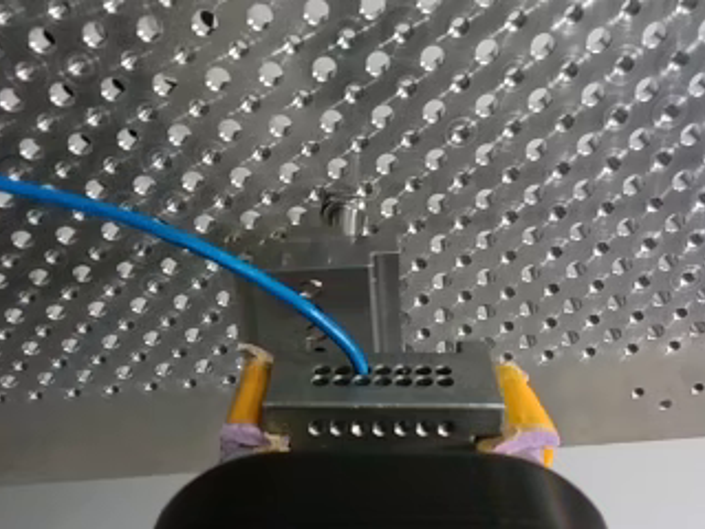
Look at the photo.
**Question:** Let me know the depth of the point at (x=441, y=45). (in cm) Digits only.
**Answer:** 24.3

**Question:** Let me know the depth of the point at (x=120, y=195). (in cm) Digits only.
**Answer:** 28.1

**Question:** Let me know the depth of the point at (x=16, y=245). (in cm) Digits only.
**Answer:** 29.6

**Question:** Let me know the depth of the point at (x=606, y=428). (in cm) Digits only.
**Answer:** 35.0

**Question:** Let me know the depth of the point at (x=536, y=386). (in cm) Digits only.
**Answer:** 33.4

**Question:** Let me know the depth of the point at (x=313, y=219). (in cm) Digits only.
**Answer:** 28.5

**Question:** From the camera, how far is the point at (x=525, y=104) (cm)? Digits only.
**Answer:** 25.4

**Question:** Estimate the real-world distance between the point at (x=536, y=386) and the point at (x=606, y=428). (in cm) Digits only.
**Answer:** 5.2

